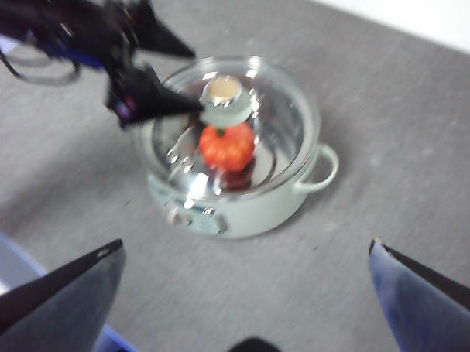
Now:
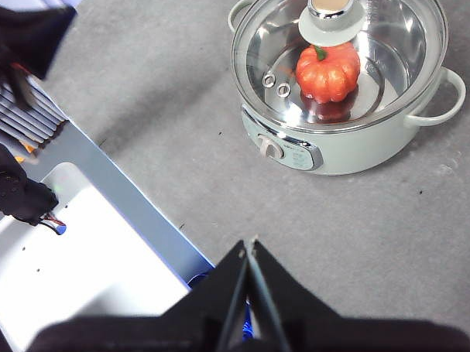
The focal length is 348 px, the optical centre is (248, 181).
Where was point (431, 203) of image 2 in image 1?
[325, 256]
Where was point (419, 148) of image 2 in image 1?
[311, 209]
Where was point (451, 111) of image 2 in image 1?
[329, 179]
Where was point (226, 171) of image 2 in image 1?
[134, 241]
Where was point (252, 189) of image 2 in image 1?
[162, 257]
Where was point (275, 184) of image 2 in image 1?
[185, 251]
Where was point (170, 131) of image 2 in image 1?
[73, 204]
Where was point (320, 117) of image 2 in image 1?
[224, 186]
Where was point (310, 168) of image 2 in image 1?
[217, 232]
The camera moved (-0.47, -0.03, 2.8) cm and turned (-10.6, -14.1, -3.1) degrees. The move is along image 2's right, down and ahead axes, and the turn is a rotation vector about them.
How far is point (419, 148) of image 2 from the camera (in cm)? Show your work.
In image 1: (311, 209)
Lens distortion: small
Corrected for the turn = (311, 209) rotated by (10.6, 14.1, 3.1) degrees = (406, 150)
Parallax in x = 406 - 419 = -13 px
Pixels from centre = 406 - 248 = 158 px
Depth = (focal length * move right - pixels from centre * move ahead) / parallax = (348 * (-0.47) - 158 * 2.8) / (-13) = (-163.56 - 442.4) / (-13) = -605.96 / (-13) = 46.6 cm
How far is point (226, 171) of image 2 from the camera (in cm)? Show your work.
In image 1: (134, 241)
Lens distortion: small
Corrected for the turn = (134, 241) rotated by (10.6, 14.1, 3.1) degrees = (223, 171)
Parallax in x = 223 - 226 = -3 px, too small to triangulate
Estimated depth ≈ 52.9 cm
